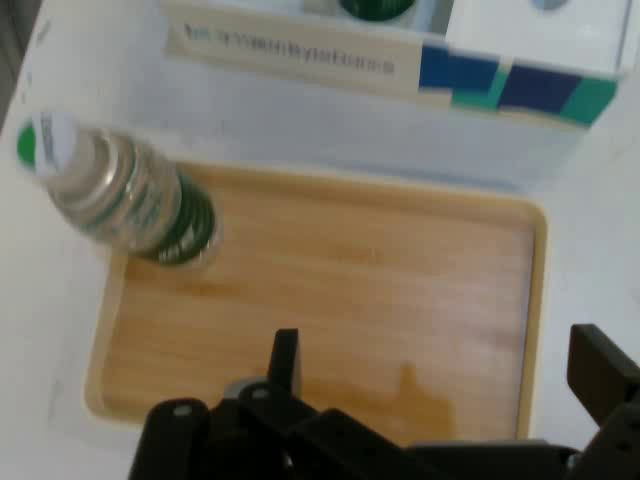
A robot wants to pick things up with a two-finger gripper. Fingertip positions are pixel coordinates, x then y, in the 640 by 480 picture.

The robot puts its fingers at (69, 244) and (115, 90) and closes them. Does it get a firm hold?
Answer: Yes

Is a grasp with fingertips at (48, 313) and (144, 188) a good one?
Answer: No

